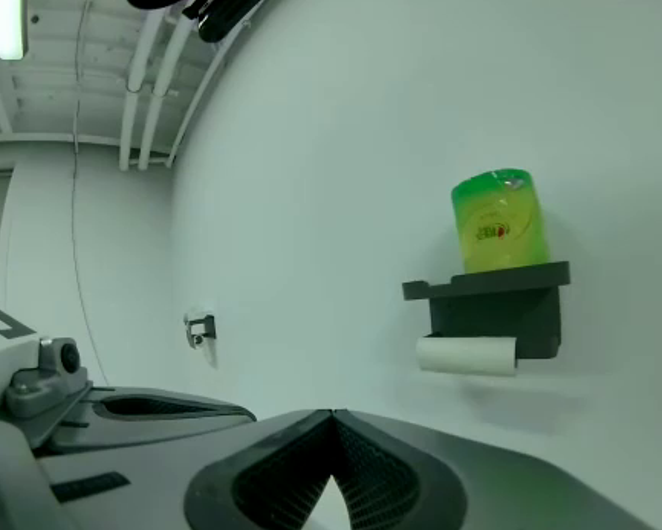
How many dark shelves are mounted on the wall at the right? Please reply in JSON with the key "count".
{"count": 1}
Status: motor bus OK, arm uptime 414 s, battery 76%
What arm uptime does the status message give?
The arm uptime is 414 s.
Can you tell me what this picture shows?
A gripper is in the foreground of a white-walled room, with a dark wall shelf holding a green and yellow item above a white roll, and pipes near the ceiling.
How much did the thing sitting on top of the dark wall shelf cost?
Can't tell from the photo.
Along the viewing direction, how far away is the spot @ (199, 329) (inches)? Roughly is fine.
36 inches
